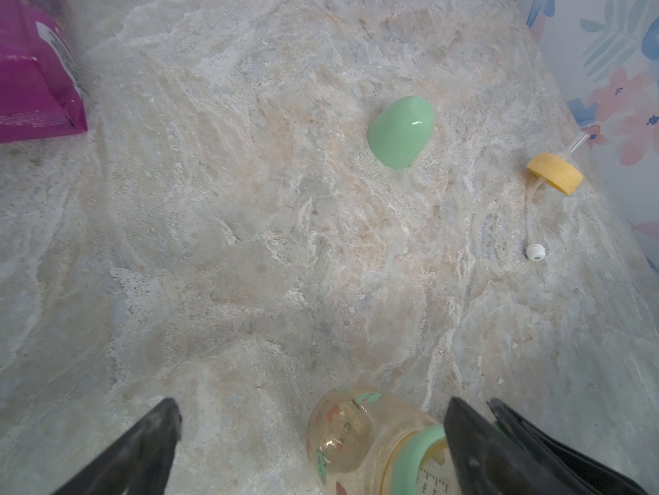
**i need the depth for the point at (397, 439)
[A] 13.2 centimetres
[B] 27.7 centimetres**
[A]

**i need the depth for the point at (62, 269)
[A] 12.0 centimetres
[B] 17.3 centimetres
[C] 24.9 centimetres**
[B]

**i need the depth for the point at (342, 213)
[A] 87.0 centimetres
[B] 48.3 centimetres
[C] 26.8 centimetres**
[C]

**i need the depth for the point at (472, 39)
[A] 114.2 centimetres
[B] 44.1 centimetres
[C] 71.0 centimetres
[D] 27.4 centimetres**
[B]

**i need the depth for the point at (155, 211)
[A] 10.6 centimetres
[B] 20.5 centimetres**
[B]

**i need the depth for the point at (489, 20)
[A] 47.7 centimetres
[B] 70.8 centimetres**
[A]

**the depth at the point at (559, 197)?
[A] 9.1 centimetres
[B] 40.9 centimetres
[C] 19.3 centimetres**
[B]

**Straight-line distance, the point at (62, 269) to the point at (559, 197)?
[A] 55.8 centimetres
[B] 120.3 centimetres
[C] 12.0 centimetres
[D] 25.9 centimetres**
[A]

